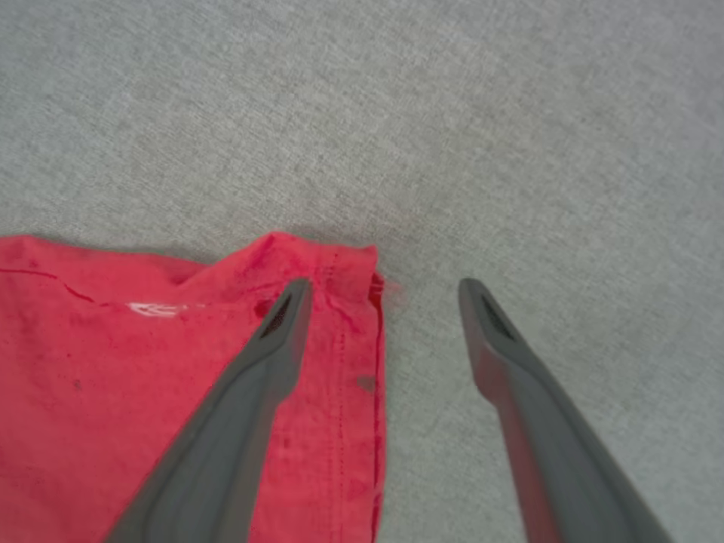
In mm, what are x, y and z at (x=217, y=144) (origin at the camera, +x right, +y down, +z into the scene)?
(-51, -45, 131)

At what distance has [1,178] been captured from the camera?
134 millimetres

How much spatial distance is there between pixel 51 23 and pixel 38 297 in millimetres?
98

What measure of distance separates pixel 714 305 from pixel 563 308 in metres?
0.068

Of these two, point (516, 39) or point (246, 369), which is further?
point (516, 39)

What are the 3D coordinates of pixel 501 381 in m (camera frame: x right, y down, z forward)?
(0.029, 0.023, 0.076)

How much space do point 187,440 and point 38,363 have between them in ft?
0.410

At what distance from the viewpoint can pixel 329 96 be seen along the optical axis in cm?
12.9

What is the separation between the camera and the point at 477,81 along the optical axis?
130 mm

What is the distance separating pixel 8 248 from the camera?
0.446ft

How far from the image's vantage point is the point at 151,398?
145 mm

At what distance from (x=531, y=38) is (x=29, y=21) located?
0.589 ft

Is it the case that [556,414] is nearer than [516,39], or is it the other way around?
[556,414]

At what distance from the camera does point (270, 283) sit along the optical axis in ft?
0.431

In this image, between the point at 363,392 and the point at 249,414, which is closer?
the point at 249,414

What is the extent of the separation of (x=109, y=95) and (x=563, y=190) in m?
0.168

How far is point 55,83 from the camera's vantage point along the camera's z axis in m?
0.129

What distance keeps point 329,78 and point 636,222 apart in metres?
0.129

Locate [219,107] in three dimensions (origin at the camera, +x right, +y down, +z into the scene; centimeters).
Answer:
(-5.0, -5.8, 12.9)

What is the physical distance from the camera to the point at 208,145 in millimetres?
131

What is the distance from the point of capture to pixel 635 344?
14.3 centimetres
